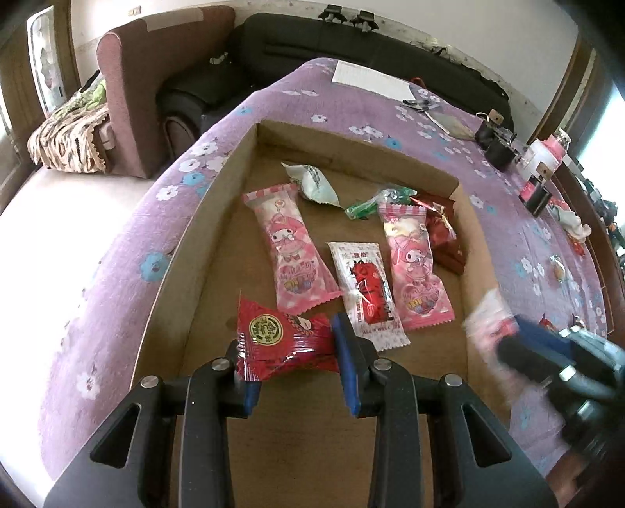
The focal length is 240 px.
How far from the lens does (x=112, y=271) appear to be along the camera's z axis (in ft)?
0.415

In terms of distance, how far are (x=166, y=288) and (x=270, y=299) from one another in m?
0.061

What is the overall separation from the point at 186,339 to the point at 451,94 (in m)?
1.640

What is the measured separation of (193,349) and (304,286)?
7.2cm

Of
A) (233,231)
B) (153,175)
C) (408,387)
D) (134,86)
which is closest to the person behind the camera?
(408,387)

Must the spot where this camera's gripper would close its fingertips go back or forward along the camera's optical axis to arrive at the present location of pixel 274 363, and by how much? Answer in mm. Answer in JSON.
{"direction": "back", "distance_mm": 48}

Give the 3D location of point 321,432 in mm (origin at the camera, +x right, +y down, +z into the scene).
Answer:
(11, 93, 103)

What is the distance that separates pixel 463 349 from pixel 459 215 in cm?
12.1

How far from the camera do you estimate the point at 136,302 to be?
119 millimetres

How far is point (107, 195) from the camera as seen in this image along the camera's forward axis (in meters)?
1.035

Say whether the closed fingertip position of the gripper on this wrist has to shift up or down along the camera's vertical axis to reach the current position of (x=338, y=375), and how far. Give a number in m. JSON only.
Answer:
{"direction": "down", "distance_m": 0.031}

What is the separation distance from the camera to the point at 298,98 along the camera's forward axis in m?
0.286

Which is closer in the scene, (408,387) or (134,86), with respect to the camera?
(408,387)

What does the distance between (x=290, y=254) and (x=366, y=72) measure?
1.812 feet

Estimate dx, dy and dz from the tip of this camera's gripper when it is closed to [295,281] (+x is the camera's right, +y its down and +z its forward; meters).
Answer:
(-0.003, -0.021, 0.003)

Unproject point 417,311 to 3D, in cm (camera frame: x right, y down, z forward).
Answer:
(7.5, 3.5, 14.0)

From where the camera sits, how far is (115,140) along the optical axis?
0.882m

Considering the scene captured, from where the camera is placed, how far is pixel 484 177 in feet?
0.942

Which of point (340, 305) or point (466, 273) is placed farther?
point (466, 273)

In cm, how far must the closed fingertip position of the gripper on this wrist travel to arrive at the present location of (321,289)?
2.1

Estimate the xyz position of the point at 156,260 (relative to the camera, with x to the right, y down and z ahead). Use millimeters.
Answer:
(-93, 3, 136)

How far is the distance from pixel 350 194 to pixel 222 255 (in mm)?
115

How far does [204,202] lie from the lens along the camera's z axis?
0.128 meters

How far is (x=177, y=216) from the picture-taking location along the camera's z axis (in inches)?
6.11

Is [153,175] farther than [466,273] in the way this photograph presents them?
Yes

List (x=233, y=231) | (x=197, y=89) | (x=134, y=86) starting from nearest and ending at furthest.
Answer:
(x=233, y=231)
(x=134, y=86)
(x=197, y=89)

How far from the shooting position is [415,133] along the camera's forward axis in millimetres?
307
